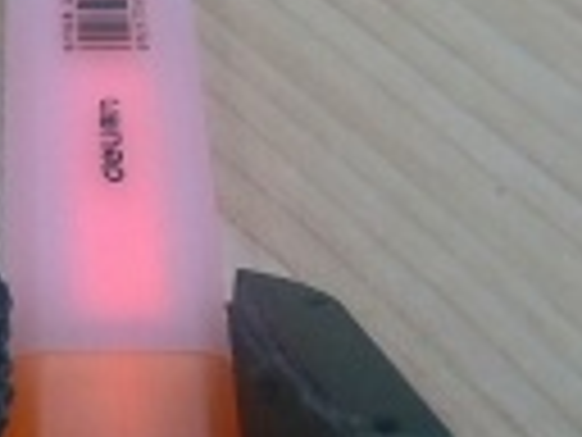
Q1. Check: pixel column 211, row 216 nearer than 30 centimetres to camera? Answer yes or no.
A1. Yes

Q2. Which is more close to camera, pixel column 306, row 307 or pixel column 402, row 275?
A2. Pixel column 306, row 307

Q3. Need depth of the pink-orange highlighter at column 106, row 320 from the camera.
A3. 9.3 centimetres

